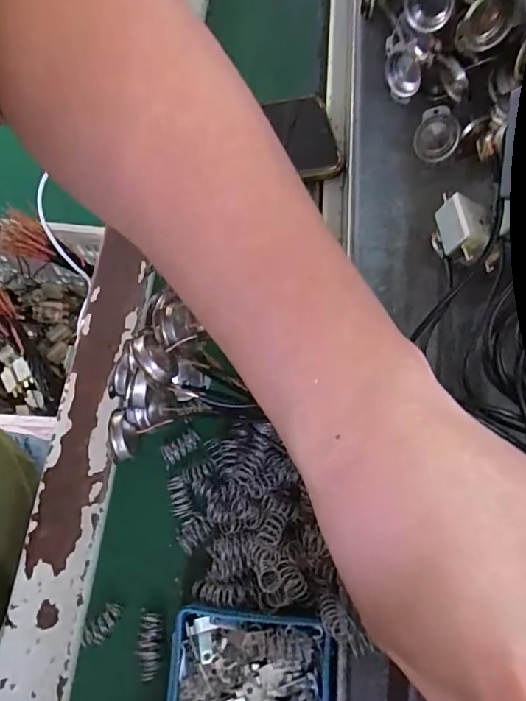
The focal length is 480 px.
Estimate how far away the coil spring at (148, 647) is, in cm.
23.2
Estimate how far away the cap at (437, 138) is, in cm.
30.7
